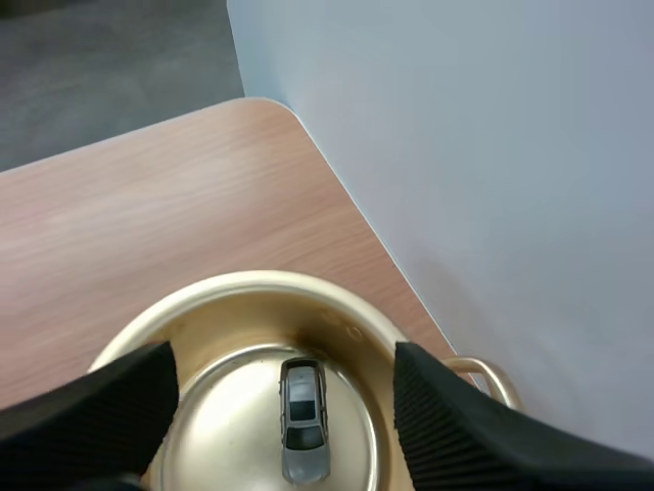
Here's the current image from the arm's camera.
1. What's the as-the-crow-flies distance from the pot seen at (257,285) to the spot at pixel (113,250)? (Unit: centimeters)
14.2 centimeters
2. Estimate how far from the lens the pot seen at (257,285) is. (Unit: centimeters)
17.9 centimeters
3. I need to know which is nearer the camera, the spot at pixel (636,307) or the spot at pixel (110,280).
the spot at pixel (636,307)
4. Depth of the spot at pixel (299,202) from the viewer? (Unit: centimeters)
29.0 centimeters
